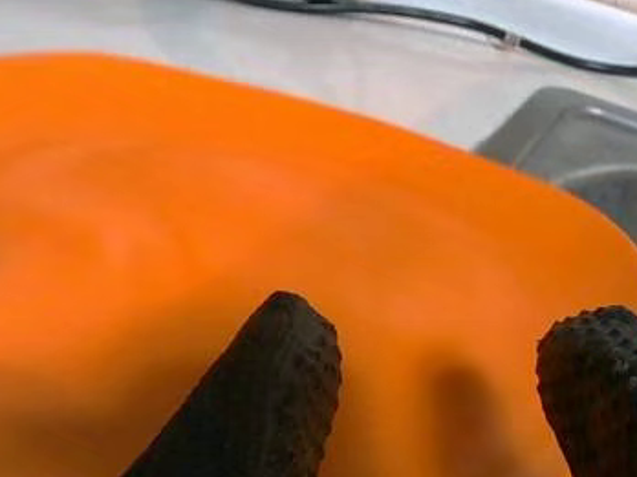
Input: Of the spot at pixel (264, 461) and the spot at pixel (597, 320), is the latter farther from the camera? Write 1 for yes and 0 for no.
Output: 1
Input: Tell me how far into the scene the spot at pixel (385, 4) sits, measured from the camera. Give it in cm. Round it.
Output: 42cm
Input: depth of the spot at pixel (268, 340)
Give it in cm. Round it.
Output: 9cm
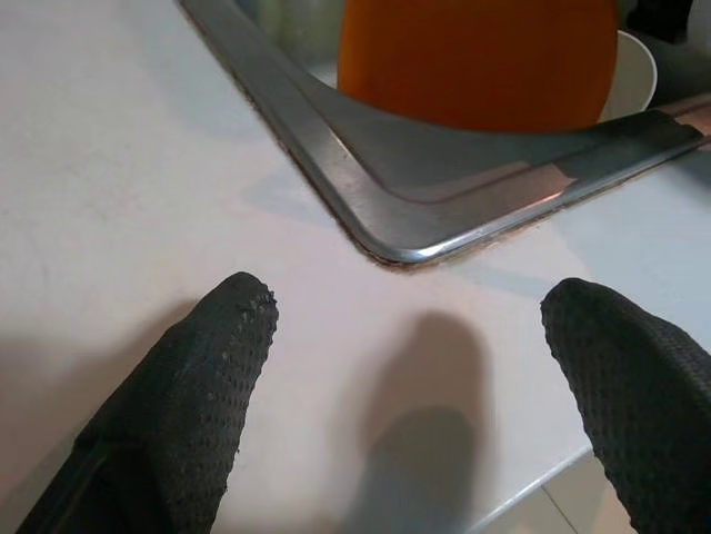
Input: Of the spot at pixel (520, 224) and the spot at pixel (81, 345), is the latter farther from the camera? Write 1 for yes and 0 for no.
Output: 0
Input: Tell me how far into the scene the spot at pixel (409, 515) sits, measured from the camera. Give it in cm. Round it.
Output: 10cm
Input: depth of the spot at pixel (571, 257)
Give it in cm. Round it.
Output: 15cm
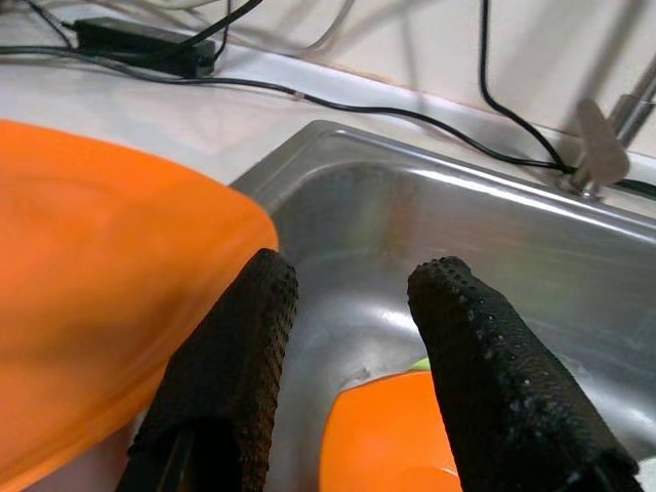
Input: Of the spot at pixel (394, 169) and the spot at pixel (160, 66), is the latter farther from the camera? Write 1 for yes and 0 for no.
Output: 1
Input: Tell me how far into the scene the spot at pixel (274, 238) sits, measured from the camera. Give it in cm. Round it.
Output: 17cm
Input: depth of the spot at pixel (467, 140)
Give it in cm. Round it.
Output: 40cm
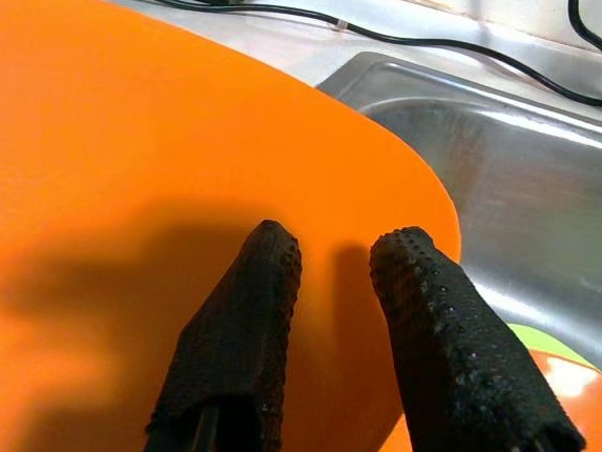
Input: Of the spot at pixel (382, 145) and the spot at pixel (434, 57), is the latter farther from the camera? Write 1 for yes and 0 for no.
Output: 1
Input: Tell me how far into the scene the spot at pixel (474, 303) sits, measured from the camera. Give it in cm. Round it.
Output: 7cm
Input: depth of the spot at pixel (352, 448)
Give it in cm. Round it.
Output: 8cm
